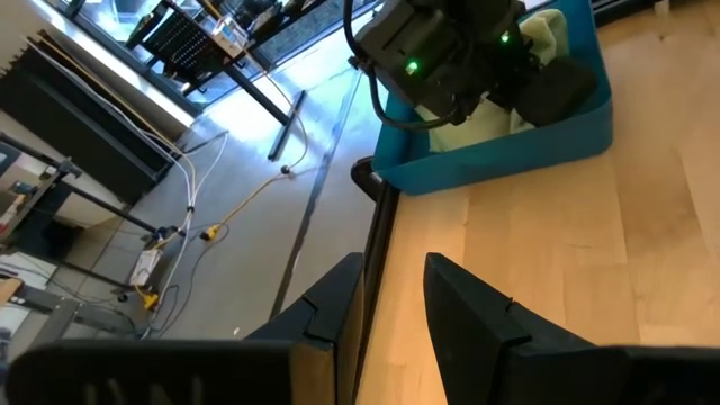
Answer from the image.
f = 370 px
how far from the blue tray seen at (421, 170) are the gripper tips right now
32.6 cm
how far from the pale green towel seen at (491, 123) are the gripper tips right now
34.7 cm
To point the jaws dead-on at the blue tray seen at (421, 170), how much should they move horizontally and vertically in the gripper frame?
right: 5.6 cm, down: 5.0 cm
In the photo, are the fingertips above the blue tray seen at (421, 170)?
no
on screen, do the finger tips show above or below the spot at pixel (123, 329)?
above
